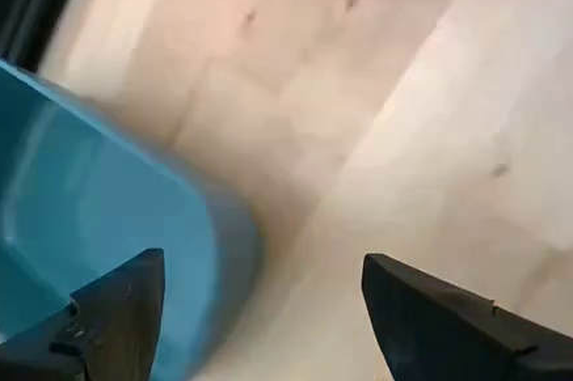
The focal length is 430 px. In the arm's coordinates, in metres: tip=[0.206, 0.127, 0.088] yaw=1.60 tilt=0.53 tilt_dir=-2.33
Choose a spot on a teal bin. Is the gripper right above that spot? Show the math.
Teal bin: at (32, 227)
Going straight down, the gripper lands at: (335, 247)
Gap right in the image: about -0.205 m
Gap up in the image: about 0.008 m
Image right, in the arm's axes = (cos(yaw), sin(yaw)) = (cos(1.60), sin(1.60)) = (-0.029, 1.000)
Image up, in the arm's axes = (-sin(yaw), cos(yaw)) = (-1.000, -0.029)
Move = gap right * image right + gap up * image up = -0.205 * (-0.029, 1.000) + 0.008 * (-1.000, -0.029) = (-0.002, -0.205) m
Target = tip + move = (0.206, 0.127) + (-0.002, -0.205) = (0.204, -0.078) m
Length of the move = sqrt((-0.002)^2 + (-0.205)^2) = 0.205 m
Lined up (within 0.02 m)? 0.205 >= 0.02, so no
